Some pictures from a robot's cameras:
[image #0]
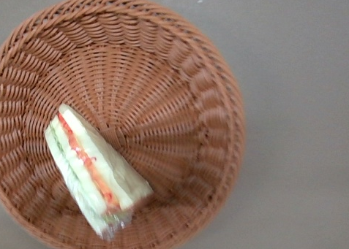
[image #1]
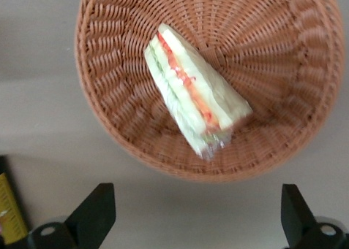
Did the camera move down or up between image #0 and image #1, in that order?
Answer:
down
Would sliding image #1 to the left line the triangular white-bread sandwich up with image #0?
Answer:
yes
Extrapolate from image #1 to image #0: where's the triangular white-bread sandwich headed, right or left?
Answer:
left
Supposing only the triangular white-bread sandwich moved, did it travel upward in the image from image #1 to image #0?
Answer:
no
